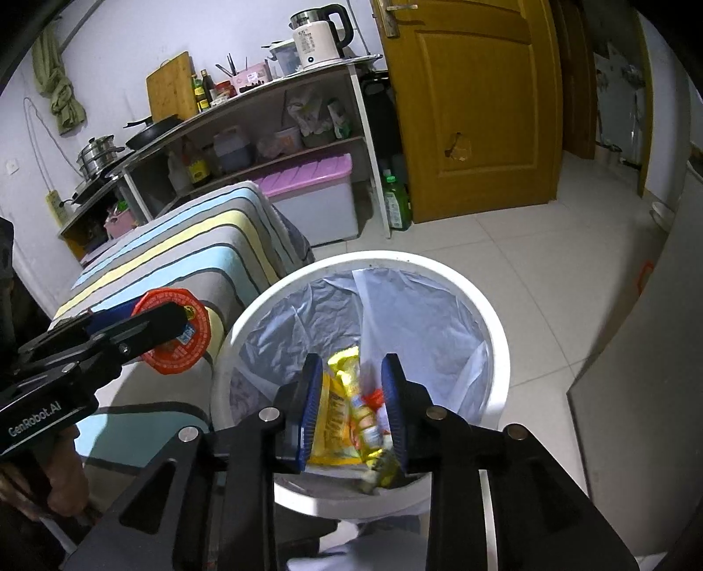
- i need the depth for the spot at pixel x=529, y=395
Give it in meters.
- Approximately 0.548 m.
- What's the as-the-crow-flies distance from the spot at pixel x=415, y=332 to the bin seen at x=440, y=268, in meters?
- Approximately 0.084 m.
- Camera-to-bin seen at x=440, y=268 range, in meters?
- Approximately 0.241 m.
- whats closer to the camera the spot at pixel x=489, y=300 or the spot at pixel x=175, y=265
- The spot at pixel x=175, y=265.
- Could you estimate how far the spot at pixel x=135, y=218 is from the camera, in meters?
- Approximately 0.895 m.
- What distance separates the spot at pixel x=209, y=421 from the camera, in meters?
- Approximately 0.162 m.
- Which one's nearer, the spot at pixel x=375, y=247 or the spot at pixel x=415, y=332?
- The spot at pixel x=415, y=332.
